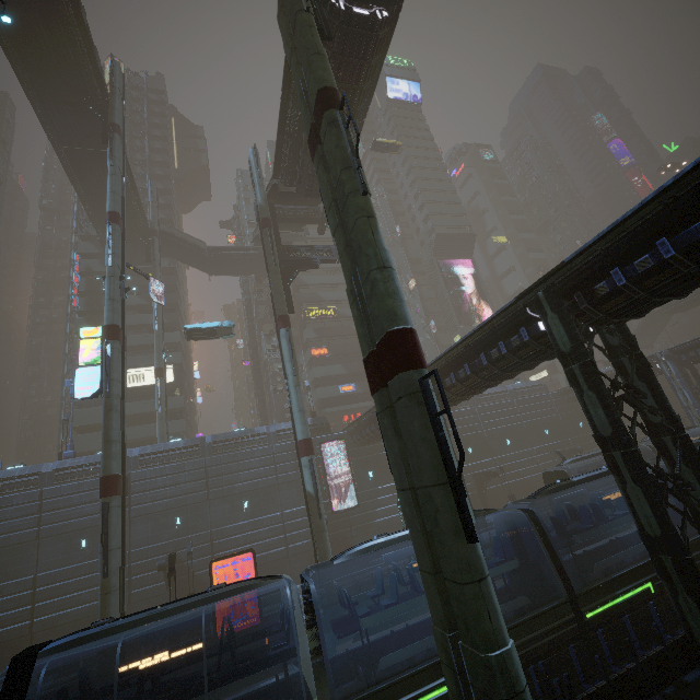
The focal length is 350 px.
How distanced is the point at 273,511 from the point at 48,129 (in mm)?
39589

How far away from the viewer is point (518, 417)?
142ft

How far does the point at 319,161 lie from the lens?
12.2m

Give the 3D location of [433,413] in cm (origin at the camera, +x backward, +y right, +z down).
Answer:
(-765, 183, 140)

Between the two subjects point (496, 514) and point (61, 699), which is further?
point (496, 514)

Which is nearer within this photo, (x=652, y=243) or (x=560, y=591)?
(x=652, y=243)

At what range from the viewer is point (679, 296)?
10922mm

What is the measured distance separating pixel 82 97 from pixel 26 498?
32544 mm

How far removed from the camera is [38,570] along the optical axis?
25828 mm

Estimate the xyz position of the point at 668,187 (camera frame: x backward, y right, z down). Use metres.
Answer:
(-8.88, 8.09, -4.12)

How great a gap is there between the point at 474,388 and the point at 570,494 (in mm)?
6330

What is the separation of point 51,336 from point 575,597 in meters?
86.7

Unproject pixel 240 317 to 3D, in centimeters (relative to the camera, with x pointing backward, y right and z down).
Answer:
(-7431, -2334, -685)

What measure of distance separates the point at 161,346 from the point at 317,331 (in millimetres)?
20722

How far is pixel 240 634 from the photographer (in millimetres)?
17656

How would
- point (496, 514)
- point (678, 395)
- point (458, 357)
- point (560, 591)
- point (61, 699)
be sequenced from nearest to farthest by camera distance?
point (61, 699), point (560, 591), point (496, 514), point (458, 357), point (678, 395)

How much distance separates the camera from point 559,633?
10.8 m

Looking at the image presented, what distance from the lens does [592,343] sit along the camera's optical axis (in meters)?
12.4

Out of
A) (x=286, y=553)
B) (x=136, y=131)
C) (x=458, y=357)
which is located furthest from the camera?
(x=136, y=131)

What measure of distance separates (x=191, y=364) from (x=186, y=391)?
1417 centimetres

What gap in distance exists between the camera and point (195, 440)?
32781 mm

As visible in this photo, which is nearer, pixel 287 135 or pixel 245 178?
pixel 287 135

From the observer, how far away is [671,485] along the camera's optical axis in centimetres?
1534
